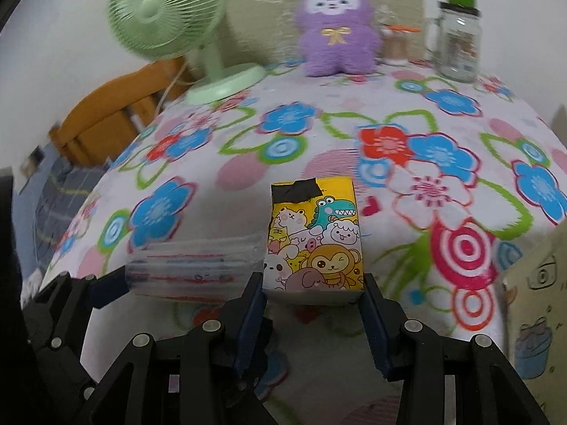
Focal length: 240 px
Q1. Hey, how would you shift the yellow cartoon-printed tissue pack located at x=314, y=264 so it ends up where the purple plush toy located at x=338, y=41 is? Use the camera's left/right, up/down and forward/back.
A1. right by 1.6 in, up by 11.7 in, forward by 7.5 in

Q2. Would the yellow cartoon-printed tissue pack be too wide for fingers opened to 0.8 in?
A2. yep

